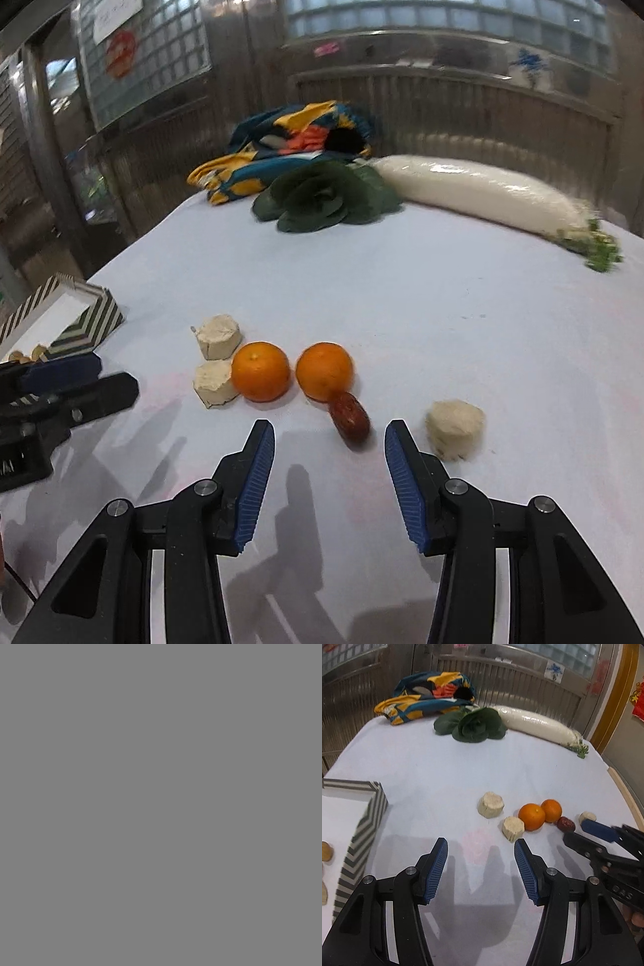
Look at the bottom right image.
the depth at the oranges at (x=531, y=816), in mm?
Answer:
168
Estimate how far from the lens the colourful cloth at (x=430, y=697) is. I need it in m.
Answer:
0.333
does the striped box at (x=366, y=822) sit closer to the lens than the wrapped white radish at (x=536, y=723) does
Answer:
yes
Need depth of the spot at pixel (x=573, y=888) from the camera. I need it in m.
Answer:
0.065
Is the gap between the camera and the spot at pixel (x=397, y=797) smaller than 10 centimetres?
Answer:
no
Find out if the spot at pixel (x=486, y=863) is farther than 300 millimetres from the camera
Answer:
no
